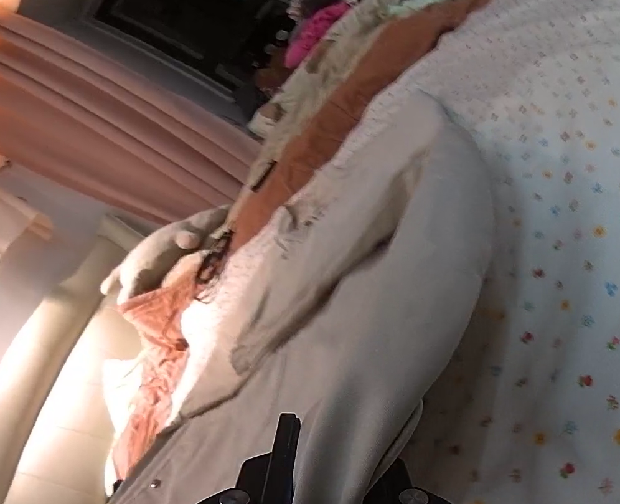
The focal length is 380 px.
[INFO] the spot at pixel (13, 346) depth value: 128.5 centimeters.
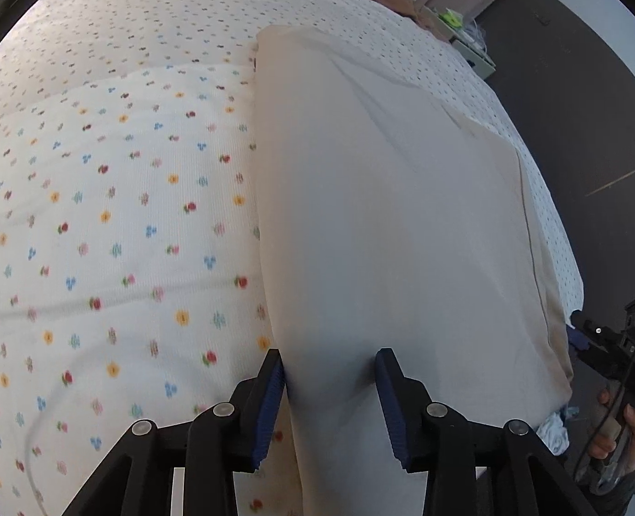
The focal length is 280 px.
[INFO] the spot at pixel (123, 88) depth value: 16.3 centimeters.
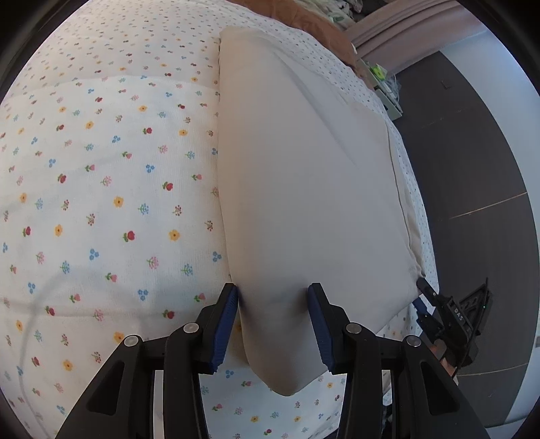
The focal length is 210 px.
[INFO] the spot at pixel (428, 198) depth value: 117.4 centimeters.
